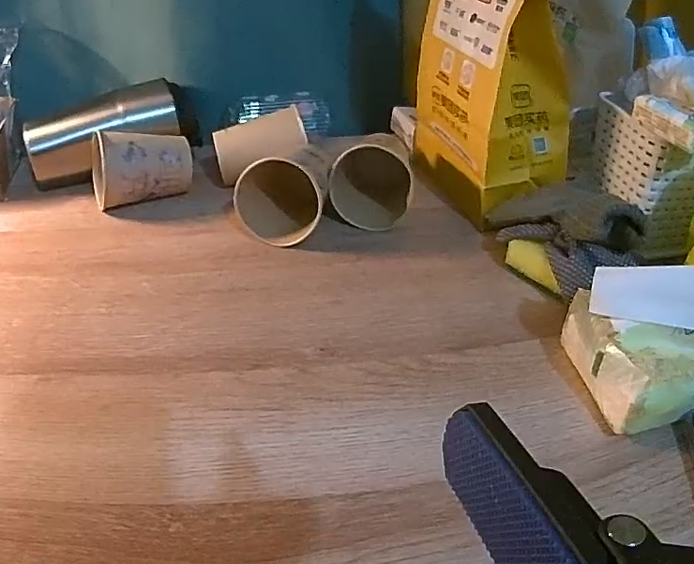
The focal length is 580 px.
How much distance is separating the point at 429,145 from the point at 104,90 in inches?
14.27

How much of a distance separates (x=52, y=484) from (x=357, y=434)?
170mm

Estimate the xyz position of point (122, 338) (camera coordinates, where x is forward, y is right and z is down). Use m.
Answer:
(0.364, -0.148, 0.039)

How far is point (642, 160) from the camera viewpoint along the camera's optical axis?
0.420 metres

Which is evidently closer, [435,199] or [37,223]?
[37,223]

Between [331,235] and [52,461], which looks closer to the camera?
[52,461]

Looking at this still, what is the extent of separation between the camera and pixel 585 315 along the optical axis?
34.6cm

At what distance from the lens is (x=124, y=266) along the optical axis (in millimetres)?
429

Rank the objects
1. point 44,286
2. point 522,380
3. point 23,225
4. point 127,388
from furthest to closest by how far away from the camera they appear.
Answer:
point 23,225 → point 44,286 → point 522,380 → point 127,388

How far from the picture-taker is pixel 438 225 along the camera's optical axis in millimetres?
502

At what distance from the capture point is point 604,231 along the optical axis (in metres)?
0.374

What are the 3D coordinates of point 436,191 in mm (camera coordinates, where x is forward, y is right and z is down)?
(554, 88, -85)

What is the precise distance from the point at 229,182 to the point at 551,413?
13.64 inches

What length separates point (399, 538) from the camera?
26.9 cm

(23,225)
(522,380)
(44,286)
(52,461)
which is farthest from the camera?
(23,225)

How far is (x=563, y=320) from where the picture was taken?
40.6 centimetres

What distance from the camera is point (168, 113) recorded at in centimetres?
51.6

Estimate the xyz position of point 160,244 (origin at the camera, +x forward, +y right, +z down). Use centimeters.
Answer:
(45.5, -15.1, -3.0)

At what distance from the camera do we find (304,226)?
477 mm

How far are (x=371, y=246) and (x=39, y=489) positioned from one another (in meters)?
0.311

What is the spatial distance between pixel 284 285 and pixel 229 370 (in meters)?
0.094

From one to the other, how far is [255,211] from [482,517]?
0.399 m

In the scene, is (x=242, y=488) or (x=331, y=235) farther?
(x=331, y=235)
